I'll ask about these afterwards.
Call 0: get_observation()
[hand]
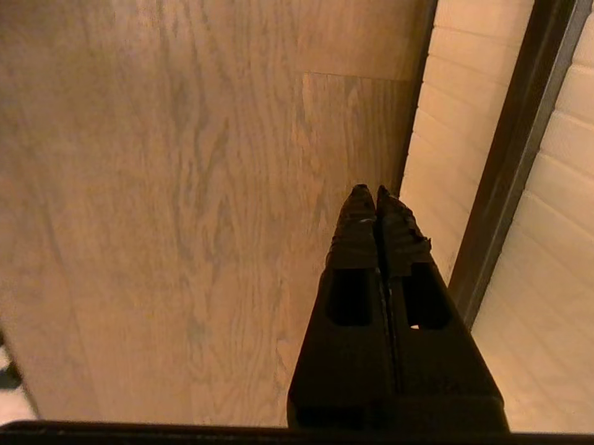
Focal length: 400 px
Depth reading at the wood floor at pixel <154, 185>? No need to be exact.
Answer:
47 centimeters
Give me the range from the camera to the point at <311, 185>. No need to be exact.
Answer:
50 centimeters
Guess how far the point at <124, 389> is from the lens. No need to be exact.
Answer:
62 centimeters
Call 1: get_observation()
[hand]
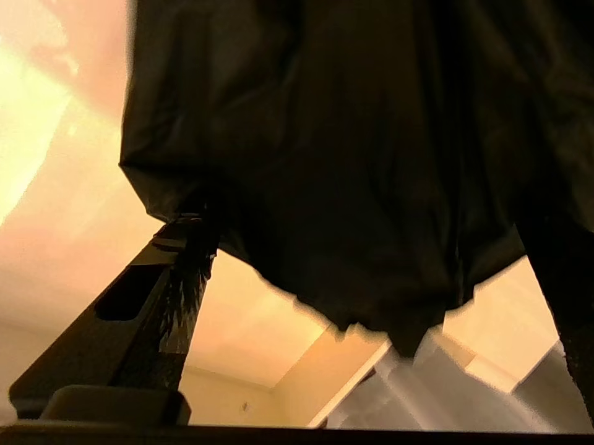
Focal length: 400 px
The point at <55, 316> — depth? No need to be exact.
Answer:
32 centimeters
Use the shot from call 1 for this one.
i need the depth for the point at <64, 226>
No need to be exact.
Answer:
29 centimeters
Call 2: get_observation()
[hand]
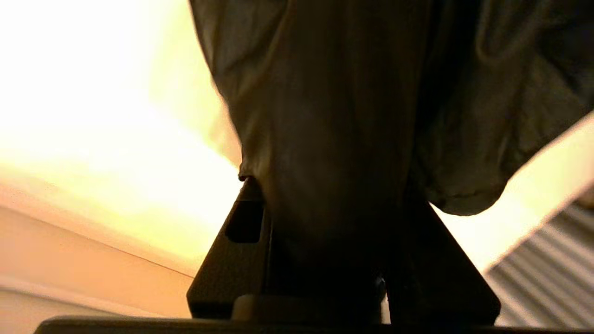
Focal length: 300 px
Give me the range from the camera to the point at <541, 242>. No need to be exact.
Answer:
56 centimeters
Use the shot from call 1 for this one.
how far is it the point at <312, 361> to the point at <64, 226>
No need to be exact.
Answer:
27 centimeters
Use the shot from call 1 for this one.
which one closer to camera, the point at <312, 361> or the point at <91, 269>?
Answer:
the point at <91, 269>
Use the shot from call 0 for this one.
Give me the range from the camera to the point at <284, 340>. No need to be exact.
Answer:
63 centimeters
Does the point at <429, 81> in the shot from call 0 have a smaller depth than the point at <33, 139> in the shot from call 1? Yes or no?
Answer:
no
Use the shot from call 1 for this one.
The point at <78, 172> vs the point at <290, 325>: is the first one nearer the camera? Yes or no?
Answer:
yes
